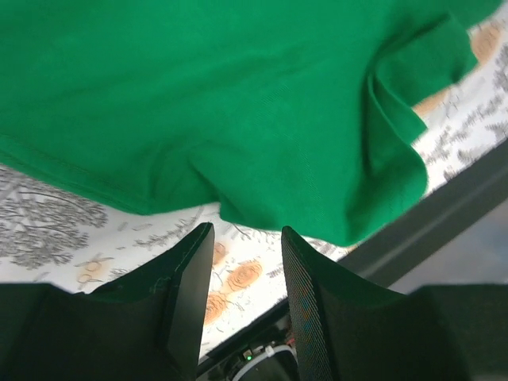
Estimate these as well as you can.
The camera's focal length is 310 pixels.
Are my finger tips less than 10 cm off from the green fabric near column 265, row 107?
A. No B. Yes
B. Yes
